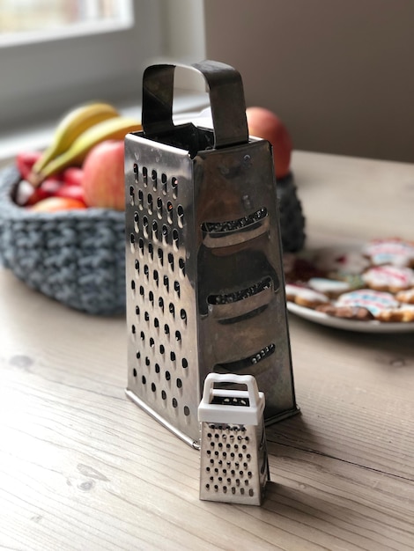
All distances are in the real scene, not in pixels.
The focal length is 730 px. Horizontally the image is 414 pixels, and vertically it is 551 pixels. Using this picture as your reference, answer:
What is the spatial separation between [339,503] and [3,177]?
0.67 metres

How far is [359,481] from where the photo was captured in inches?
22.3

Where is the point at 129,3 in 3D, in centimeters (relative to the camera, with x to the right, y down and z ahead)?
(-19, -65, 176)

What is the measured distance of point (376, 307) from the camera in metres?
0.79

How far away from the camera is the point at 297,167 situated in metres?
1.32

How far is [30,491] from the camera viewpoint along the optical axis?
1.85ft

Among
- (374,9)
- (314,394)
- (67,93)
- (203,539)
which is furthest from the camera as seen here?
(67,93)

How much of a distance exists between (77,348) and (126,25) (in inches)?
47.8

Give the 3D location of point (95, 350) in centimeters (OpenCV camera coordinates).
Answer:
(-12, 8, 79)

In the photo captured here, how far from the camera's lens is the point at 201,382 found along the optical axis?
59 centimetres

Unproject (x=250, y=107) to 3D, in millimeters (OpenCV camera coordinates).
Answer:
(63, -242, 1059)

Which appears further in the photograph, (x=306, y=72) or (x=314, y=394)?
(x=306, y=72)

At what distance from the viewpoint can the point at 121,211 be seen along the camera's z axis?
34.1 inches

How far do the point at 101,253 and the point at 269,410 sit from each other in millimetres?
281

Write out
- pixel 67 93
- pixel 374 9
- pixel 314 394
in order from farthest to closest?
pixel 67 93 > pixel 374 9 > pixel 314 394

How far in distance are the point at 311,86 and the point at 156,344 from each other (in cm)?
60

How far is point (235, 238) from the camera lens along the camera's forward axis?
59cm

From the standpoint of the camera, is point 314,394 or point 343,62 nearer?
point 314,394

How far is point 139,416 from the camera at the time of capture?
67 centimetres

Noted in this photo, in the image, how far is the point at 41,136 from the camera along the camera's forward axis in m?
1.49

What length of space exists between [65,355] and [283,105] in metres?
0.58

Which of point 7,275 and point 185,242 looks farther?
point 7,275

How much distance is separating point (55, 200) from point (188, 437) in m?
0.43
